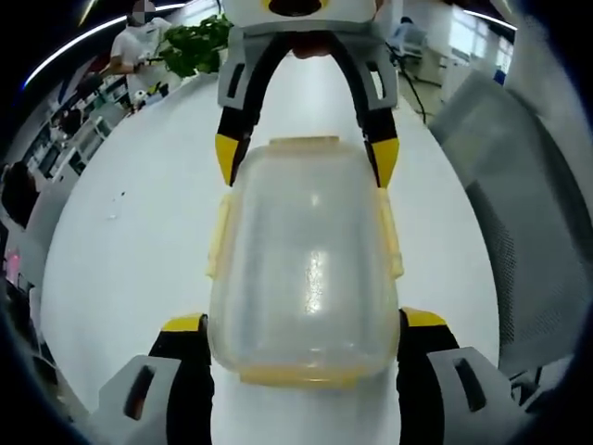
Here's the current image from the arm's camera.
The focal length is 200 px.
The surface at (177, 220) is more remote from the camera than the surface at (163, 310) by 2.3 inches.
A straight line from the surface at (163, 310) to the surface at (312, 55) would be 11.2 inches long.
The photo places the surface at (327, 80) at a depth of 16.1 inches.
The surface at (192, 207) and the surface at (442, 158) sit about 15.1 inches from each other.
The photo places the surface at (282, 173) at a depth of 9.1 inches.
